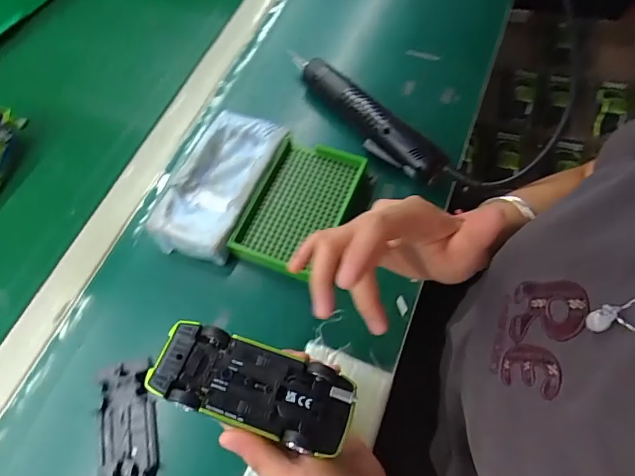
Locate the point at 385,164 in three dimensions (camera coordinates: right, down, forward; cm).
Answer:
(6.9, -7.5, 45.5)

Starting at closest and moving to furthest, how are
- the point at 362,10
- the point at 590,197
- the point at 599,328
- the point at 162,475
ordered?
the point at 599,328 < the point at 590,197 < the point at 162,475 < the point at 362,10

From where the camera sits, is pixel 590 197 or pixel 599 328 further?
pixel 590 197

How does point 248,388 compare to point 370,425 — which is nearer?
point 248,388

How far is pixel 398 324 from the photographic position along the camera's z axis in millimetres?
396

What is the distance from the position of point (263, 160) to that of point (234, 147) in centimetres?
3.6

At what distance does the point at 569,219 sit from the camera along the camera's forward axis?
273 mm

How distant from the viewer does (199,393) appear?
0.918 ft

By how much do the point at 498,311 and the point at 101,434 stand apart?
0.326m

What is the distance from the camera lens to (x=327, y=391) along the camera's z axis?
0.949 ft

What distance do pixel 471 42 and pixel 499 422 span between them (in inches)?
23.61

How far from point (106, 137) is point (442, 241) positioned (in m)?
0.430

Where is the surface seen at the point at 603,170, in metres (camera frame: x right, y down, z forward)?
(0.197, -0.046, 0.306)

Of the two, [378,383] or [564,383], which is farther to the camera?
[378,383]

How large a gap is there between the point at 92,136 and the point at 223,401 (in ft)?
1.298

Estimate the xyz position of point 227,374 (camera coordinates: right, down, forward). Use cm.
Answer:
(-5.8, 8.8, 28.6)

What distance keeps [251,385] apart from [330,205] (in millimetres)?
208

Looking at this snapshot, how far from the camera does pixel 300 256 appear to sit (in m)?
0.296

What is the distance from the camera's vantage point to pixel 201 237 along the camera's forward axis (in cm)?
41.4

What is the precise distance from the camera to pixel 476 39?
2.202ft

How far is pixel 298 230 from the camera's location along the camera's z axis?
16.92 inches

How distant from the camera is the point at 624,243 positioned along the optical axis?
0.243m

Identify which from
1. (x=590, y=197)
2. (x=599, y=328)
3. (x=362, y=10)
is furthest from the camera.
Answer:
(x=362, y=10)
